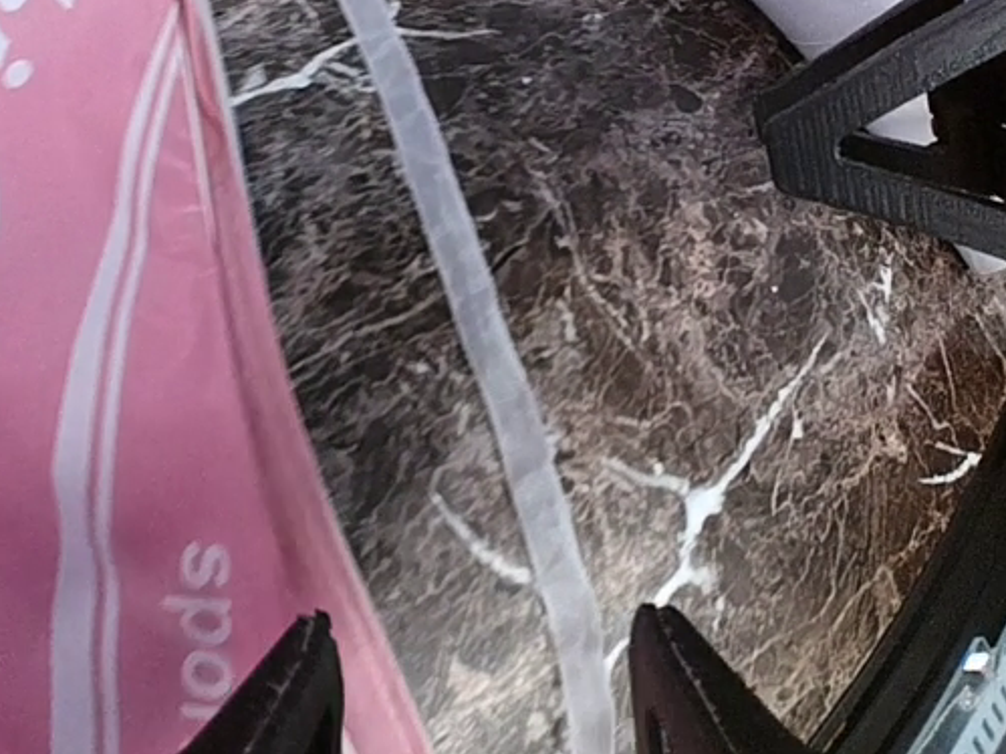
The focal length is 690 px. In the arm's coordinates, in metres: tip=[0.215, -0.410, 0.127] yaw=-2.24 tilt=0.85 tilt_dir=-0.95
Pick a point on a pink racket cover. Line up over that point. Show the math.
Pink racket cover: pixel (93, 517)
Where the gripper would land: (375, 595)
Offset right in the image ~ -0.081 m
Offset up in the image ~ 0.017 m
Image right, in the arm's axes = (cos(yaw), sin(yaw)) = (cos(-2.24), sin(-2.24)) = (-0.620, -0.784)
Image up, in the arm's axes = (-sin(yaw), cos(yaw)) = (0.784, -0.620)
Move = offset right * image right + offset up * image up = -0.081 * (-0.620, -0.784) + 0.017 * (0.784, -0.620) = (0.064, 0.053) m
New position = tip + move = (0.215, -0.410) + (0.064, 0.053) = (0.279, -0.357) m
Distance to move = sqrt(0.064**2 + 0.053**2) = 0.083 m
Lined up already (within 0.02 m)? 0.083 >= 0.02, so no
